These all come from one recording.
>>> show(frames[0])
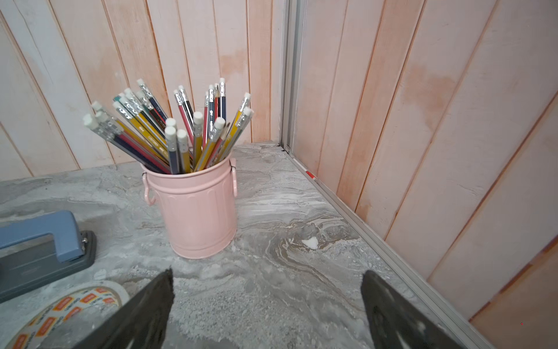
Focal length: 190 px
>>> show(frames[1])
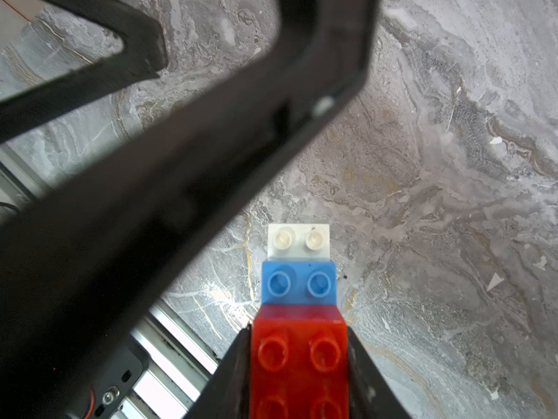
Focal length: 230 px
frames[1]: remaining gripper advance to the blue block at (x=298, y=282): 0.7 centimeters
